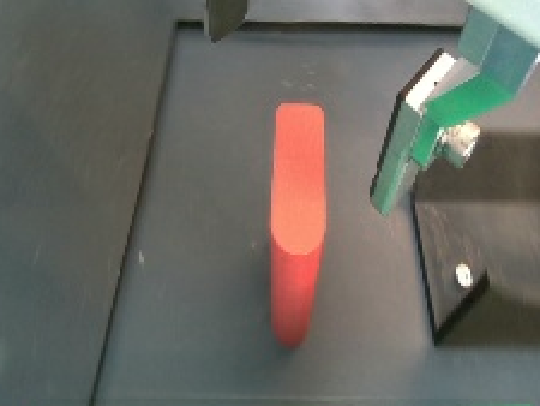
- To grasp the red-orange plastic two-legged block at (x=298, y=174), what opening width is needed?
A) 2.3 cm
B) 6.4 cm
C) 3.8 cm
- A
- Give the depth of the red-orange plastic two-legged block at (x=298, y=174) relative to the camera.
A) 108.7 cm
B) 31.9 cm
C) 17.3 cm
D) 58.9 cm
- C
